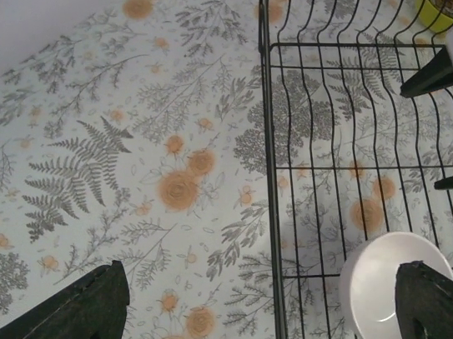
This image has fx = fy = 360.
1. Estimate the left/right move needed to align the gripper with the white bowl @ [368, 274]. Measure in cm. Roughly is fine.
right: 11 cm
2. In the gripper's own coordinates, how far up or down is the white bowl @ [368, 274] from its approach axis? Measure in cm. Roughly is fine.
down: 19 cm
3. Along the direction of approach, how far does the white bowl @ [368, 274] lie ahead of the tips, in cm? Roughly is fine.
21 cm
